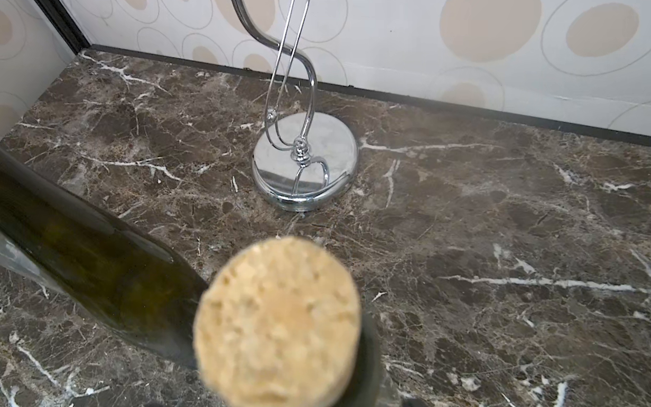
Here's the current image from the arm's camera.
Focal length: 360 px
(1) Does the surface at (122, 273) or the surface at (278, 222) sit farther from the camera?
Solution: the surface at (278, 222)
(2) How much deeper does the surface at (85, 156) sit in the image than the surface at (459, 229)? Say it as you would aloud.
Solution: eleven centimetres
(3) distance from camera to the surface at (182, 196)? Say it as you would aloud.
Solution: forty-eight centimetres
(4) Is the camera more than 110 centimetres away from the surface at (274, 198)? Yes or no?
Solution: no
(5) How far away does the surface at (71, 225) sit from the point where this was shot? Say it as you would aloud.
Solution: eighteen centimetres
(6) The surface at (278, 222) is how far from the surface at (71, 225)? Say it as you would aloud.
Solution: twenty-eight centimetres
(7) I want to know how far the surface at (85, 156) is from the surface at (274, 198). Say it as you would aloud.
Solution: thirty-four centimetres
